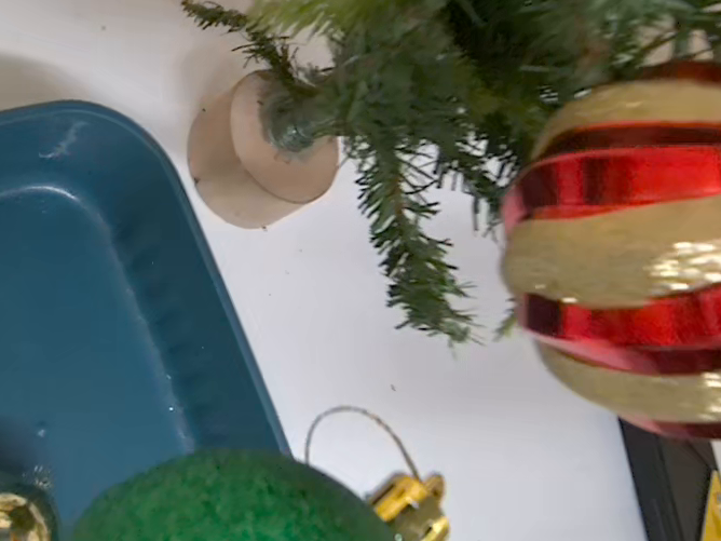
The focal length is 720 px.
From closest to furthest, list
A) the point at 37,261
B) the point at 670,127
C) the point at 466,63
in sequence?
the point at 670,127 < the point at 466,63 < the point at 37,261

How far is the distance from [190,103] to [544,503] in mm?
357

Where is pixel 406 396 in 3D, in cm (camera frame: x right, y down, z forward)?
(2.4, 7.5, 48.3)

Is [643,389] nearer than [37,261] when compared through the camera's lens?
Yes

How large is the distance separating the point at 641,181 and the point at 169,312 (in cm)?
26.0

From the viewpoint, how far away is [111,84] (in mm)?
387

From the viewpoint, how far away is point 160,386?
36.5cm

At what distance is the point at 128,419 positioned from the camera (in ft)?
1.15

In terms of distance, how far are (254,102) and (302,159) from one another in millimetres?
40

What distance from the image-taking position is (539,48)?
9.05 inches

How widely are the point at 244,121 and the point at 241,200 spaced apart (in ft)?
0.14

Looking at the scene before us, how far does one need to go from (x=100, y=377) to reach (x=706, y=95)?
0.29 m

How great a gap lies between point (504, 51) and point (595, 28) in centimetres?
2.9

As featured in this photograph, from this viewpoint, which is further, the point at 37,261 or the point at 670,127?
the point at 37,261

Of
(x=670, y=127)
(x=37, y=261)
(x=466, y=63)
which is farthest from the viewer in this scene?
(x=37, y=261)

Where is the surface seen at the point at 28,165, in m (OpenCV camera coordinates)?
(-0.161, -0.047, 0.323)

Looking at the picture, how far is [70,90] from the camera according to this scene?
0.37 meters

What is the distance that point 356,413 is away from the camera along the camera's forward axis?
0.45 metres

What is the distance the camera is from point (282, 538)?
8.0cm

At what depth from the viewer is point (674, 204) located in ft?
0.49

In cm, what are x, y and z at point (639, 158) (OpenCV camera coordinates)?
(5.2, -2.1, 15.3)

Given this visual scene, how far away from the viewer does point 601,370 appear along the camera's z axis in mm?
163

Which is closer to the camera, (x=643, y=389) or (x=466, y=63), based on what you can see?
(x=643, y=389)
